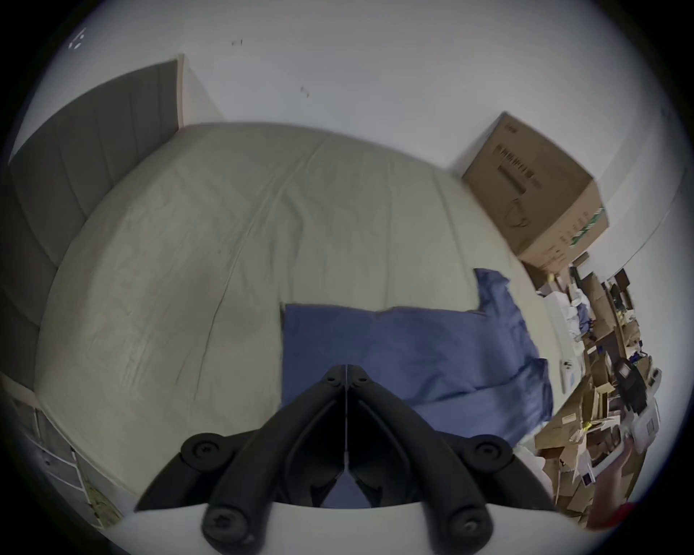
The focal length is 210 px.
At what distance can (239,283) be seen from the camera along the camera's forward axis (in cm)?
28.4

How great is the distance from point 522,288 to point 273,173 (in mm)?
861

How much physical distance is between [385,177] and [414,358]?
548 millimetres

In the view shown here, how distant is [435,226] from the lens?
20.82 inches

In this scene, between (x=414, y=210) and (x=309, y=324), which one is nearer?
(x=309, y=324)

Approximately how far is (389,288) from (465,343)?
0.186m

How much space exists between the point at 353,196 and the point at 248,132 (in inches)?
20.21

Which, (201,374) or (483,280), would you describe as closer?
(201,374)

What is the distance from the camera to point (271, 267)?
315 millimetres

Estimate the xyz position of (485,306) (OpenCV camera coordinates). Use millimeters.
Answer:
(328, 67, 414)

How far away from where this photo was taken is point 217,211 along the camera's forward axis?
13.55 inches

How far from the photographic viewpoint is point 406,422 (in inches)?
2.22

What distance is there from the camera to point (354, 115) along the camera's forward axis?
2.337 feet

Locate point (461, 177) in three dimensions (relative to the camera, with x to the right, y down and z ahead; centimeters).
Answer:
(64.1, -57.2, 95.5)

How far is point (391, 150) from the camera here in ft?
2.609

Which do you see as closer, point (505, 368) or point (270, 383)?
point (270, 383)

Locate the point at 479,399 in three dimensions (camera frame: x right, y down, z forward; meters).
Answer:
(0.239, 0.219, 0.280)

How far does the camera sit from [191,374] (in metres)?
0.196

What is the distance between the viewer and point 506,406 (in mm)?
279

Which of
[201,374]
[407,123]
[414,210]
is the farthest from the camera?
[407,123]

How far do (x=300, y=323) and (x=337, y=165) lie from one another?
1.615 feet

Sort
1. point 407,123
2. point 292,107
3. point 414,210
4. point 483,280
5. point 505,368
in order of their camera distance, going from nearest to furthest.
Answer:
point 505,368 → point 483,280 → point 414,210 → point 292,107 → point 407,123

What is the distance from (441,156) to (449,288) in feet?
2.834
